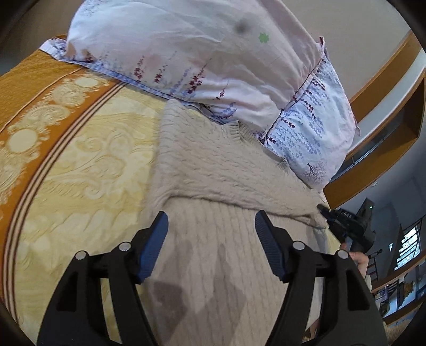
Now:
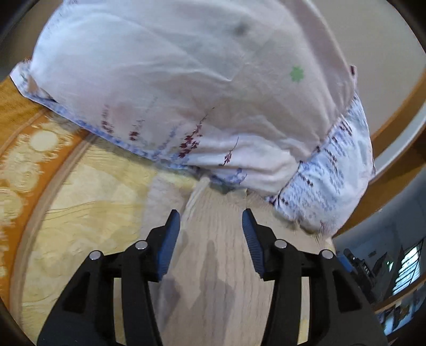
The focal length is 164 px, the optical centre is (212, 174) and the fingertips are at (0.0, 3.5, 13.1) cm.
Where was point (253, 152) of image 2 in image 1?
[240, 91]
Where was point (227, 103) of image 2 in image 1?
[219, 55]
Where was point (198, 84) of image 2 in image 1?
[201, 43]
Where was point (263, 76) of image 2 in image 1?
[240, 39]
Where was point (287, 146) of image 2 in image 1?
[266, 91]
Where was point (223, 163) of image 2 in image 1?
[219, 97]
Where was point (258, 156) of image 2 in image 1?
[244, 94]
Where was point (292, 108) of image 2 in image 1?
[264, 60]
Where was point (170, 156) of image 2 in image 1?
[182, 93]
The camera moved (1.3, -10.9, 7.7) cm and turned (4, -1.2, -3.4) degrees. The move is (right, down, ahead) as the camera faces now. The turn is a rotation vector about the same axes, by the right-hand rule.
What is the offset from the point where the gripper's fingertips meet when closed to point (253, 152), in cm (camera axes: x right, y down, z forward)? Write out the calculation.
In image 1: (240, 91)
Lens distortion: too large to triangulate
Estimated depth ≈ 22.6 cm
Right of the camera ≈ 5.8 cm
Down from the camera ≈ -3.1 cm
From the fingertips = (right, down, depth) - fingertips = (5.8, -3.1, 22.6) - (0.0, 3.5, 13.1) = (5.8, -6.6, 9.5) cm
Between the fingers? no
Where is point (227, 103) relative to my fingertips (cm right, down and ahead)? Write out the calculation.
In image 1: (219, 55)
Lens distortion: too large to triangulate
Estimated depth ≈ 16.1 cm
Right of the camera ≈ 1.6 cm
Down from the camera ≈ -7.4 cm
From the fingertips = (right, down, depth) - fingertips = (1.6, -7.4, 16.1) - (0.0, 3.5, 13.1) = (1.6, -10.9, 3.0) cm
Between the fingers? no
